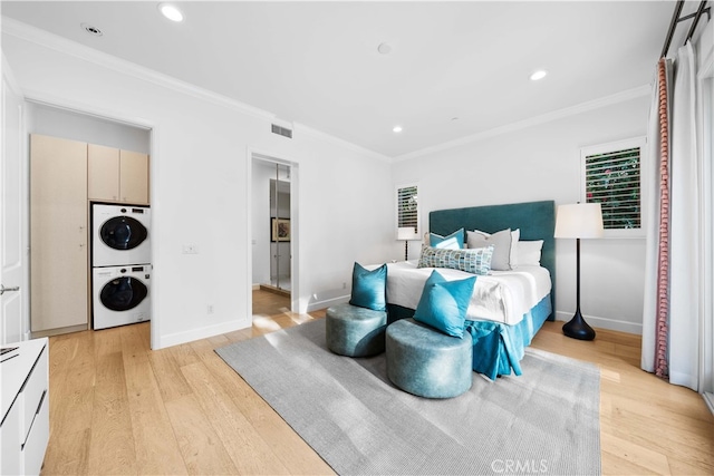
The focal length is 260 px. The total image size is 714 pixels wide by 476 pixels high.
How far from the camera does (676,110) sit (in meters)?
1.93

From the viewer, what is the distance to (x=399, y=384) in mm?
1909

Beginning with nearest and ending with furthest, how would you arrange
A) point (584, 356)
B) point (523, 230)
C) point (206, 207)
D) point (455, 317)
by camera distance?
1. point (455, 317)
2. point (584, 356)
3. point (206, 207)
4. point (523, 230)

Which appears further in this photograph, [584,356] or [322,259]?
[322,259]

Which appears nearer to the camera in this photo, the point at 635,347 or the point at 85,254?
the point at 635,347

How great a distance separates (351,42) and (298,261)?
2708 millimetres

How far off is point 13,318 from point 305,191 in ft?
9.51

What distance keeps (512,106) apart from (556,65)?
0.78 metres

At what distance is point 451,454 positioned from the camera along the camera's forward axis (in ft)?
4.50

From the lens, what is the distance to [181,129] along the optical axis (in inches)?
110

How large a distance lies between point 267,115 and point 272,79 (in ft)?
2.53

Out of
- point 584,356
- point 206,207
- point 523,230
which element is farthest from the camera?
point 523,230

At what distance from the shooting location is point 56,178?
3.00m

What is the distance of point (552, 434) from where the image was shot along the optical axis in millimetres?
1496

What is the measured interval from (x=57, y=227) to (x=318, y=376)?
11.3ft

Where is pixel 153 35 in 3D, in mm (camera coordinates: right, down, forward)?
(-1616, -1612, 2104)

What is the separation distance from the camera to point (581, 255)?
3.27 metres

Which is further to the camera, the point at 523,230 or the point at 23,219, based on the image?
the point at 523,230

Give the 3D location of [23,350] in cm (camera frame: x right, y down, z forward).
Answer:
(-159, 54, 126)

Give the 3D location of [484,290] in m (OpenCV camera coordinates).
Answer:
(1.03, 0.42, 2.13)

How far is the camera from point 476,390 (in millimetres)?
1924

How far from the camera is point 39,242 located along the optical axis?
291 centimetres

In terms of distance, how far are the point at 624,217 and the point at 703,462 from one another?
101 inches
